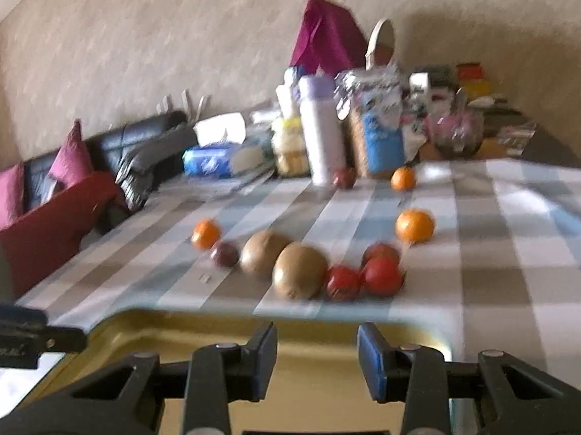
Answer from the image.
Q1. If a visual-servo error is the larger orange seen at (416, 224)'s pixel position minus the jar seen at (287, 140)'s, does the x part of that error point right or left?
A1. right

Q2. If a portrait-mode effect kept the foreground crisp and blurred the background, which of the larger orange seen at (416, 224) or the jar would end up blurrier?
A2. the jar

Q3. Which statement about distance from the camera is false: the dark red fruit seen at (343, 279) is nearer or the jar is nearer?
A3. the jar is nearer

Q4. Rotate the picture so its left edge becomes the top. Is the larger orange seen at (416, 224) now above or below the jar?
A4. below

